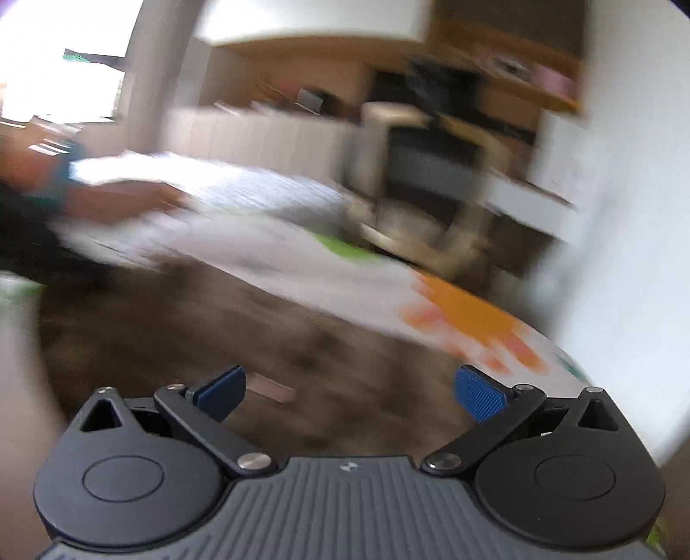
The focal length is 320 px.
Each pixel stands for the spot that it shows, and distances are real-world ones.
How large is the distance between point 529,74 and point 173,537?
213.8 cm

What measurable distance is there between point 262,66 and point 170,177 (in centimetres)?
149.3

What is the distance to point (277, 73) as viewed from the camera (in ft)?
6.148

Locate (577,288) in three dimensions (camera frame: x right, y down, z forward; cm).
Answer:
(82.9, -1.3, 96.3)

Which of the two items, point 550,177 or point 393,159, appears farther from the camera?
point 550,177

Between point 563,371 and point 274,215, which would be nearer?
point 563,371

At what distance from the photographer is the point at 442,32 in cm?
144.6

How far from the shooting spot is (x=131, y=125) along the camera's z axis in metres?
2.014

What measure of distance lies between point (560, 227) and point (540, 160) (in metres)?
0.351

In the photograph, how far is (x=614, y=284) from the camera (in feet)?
2.303

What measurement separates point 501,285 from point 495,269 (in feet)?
0.333

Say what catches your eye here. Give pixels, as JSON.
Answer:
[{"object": "garment", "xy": [216, 336]}]

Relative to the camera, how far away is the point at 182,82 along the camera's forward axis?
6.763 feet

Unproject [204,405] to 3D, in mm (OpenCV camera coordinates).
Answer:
(-46, 36, 91)

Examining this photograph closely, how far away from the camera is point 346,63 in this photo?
170.7 centimetres

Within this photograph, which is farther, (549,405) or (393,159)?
(393,159)

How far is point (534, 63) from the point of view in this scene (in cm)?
132.8

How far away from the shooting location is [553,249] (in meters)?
1.335
